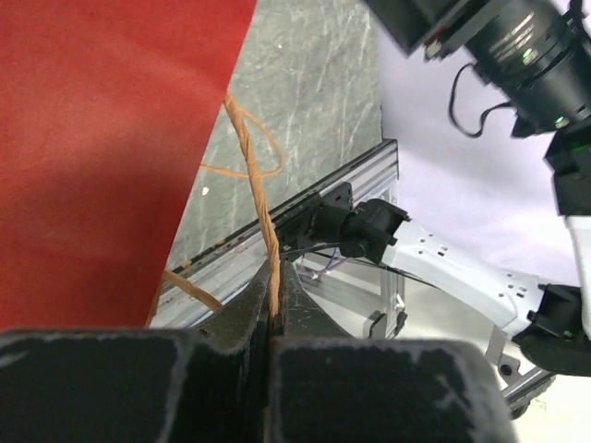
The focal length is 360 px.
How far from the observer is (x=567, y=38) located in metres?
0.248

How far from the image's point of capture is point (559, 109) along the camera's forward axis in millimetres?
268

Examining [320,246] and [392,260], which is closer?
[392,260]

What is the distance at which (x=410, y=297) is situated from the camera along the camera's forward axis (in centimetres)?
106.0

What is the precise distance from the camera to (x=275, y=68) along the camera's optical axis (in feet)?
1.569

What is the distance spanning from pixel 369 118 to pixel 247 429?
0.674 m

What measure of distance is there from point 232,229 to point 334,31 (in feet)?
1.121

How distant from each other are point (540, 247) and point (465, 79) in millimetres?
353

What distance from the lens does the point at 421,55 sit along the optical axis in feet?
2.151

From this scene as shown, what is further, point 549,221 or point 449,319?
point 449,319

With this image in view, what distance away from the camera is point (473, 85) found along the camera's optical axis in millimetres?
624

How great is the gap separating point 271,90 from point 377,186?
357 millimetres

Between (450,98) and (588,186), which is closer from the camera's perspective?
(588,186)

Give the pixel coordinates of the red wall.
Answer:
(102, 138)

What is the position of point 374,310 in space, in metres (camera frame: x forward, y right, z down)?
(0.989, 0.218, 0.237)

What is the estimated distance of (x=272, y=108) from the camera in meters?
0.489

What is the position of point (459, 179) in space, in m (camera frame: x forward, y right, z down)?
(0.730, 0.334, -0.090)

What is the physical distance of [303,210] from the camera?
0.576 metres
